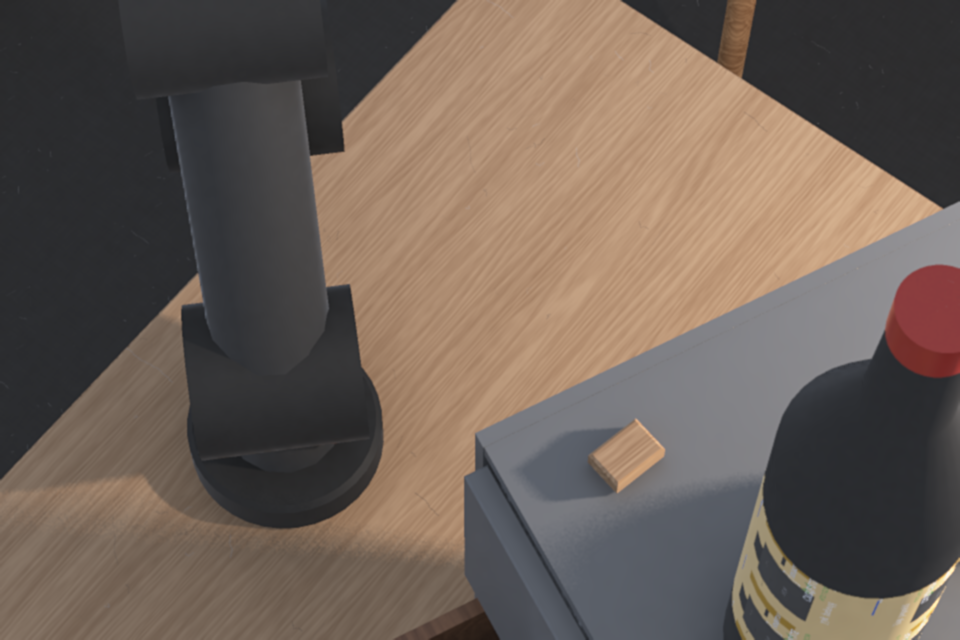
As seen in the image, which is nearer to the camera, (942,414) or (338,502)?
(942,414)

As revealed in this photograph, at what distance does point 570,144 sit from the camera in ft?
5.644

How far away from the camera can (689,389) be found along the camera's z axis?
40.74 inches

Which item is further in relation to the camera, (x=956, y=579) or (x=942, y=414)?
(x=956, y=579)

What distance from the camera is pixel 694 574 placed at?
0.997 meters

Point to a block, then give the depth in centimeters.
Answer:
(626,455), 101.0 centimeters

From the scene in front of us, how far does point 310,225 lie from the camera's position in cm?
142.0

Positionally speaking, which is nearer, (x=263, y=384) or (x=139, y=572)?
(x=263, y=384)

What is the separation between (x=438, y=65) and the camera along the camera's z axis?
1750 mm

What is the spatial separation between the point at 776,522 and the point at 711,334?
0.223 metres

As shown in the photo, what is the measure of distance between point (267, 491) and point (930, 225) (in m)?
0.618

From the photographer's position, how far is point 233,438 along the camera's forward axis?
148.3 centimetres

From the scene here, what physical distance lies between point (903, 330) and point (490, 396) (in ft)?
3.043

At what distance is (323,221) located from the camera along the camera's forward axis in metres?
1.691

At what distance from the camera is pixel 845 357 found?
1.042 meters

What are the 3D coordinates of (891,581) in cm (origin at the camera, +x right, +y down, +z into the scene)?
(14.2, 9.0, 81.8)

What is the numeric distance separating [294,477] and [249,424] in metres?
0.100

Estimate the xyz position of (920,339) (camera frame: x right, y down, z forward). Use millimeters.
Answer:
(132, 6, 711)
